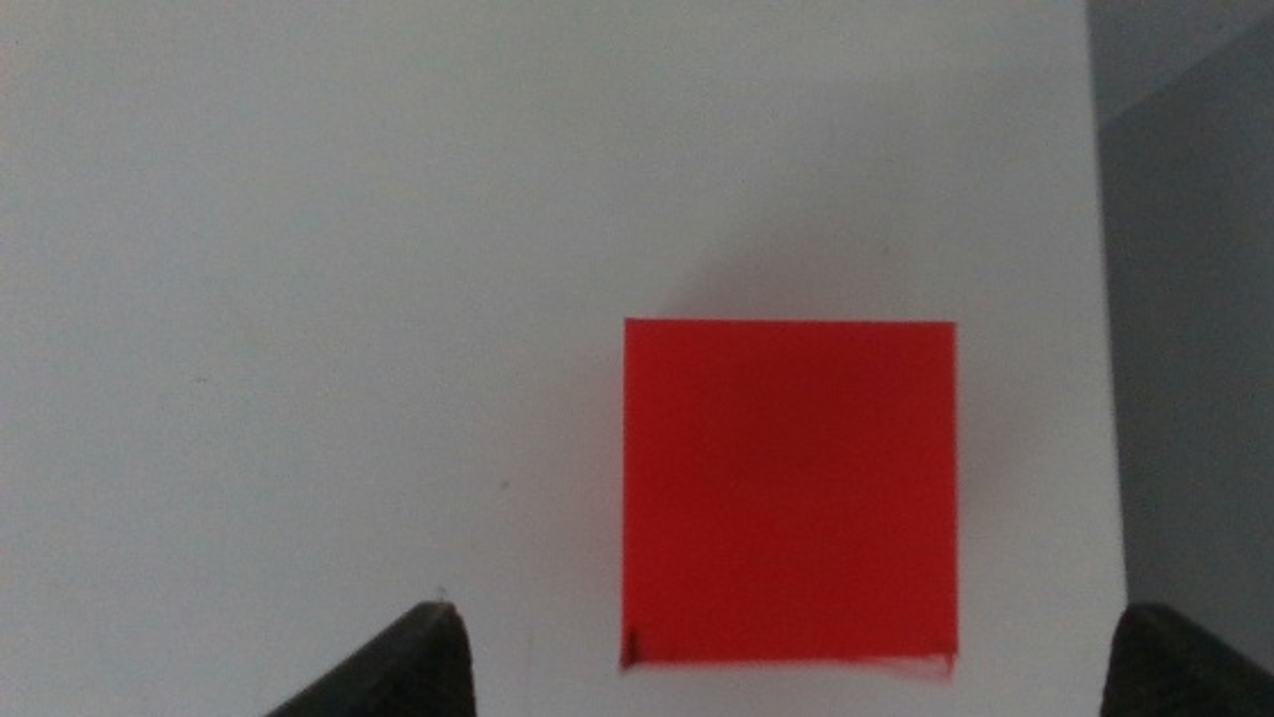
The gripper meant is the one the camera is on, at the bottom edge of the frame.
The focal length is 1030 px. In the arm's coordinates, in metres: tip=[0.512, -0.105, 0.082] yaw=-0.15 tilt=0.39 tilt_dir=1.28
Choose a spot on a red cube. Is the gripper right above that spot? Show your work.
Red cube: pixel (793, 489)
Spot straight below the gripper: (761, 627)
Error right in the picture ~ 0.004 m
Error up in the picture ~ 0.020 m
Picture right, in the arm's axes = (cos(yaw), sin(yaw)) = (cos(-0.15), sin(-0.15)) = (0.989, -0.149)
Picture up, in the arm's axes = (-sin(yaw), cos(yaw)) = (0.149, 0.989)
Move = error right * picture right + error up * picture up = 0.004 * (0.989, -0.149) + 0.020 * (0.149, 0.989) = (0.007, 0.019) m
Goal = tip + move = (0.512, -0.105) + (0.007, 0.019) = (0.519, -0.086) m
Distance to move = sqrt(0.007**2 + 0.019**2) = 0.02025 m
Lined up (within 0.02 m)? 0.02025 >= 0.02, so no
